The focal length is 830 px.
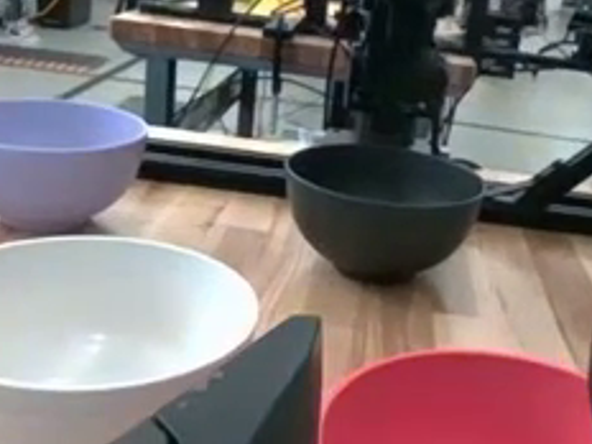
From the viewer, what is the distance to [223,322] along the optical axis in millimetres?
426

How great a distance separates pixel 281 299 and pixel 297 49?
1.28 metres

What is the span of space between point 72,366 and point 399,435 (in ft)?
0.64

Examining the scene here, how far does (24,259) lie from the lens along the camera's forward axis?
43.8 cm

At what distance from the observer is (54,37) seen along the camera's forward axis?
5.45m

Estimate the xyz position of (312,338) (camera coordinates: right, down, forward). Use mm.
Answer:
(2, 14, 101)

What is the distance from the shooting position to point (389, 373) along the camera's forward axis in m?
0.36

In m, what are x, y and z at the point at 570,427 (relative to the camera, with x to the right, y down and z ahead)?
(0.125, 0.094, 0.365)

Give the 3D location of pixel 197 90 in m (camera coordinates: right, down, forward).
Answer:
(-0.255, -0.352, 2.257)

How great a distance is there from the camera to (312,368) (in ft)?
0.31

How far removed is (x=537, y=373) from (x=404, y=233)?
19.8 centimetres

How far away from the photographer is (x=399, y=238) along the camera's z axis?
1.840ft

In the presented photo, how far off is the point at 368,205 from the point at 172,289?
0.511 ft

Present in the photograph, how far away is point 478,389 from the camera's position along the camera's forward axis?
37.7cm

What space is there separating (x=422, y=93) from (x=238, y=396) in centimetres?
66.4

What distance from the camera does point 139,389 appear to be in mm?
323

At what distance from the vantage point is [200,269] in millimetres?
441

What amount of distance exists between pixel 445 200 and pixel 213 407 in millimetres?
586
